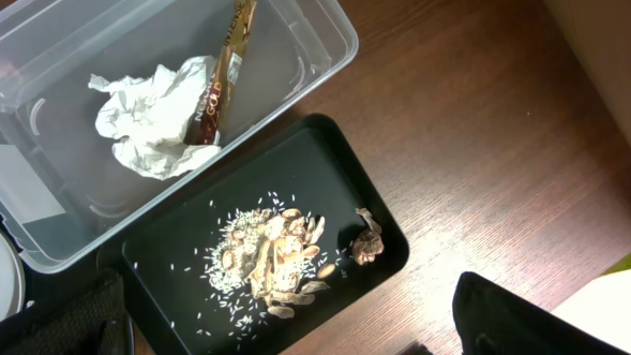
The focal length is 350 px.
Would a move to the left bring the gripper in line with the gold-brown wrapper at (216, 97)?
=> Yes
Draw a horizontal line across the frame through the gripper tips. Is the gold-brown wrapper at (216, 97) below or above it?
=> Above
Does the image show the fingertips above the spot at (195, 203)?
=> No
